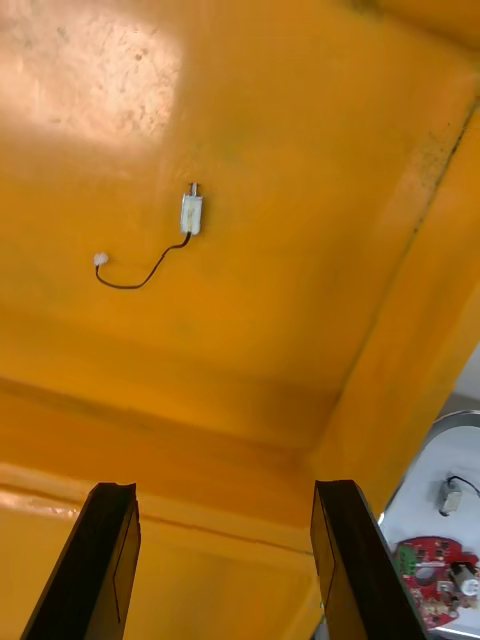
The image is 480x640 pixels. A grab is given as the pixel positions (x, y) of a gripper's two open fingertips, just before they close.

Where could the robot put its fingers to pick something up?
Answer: [[426, 495], [465, 498]]

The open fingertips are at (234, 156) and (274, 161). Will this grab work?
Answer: No

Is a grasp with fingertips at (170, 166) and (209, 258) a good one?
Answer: Yes

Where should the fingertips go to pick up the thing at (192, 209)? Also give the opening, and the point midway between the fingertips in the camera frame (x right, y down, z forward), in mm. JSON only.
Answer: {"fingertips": [[164, 211], [219, 213]], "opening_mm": 32, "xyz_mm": [-22, -57, 228]}

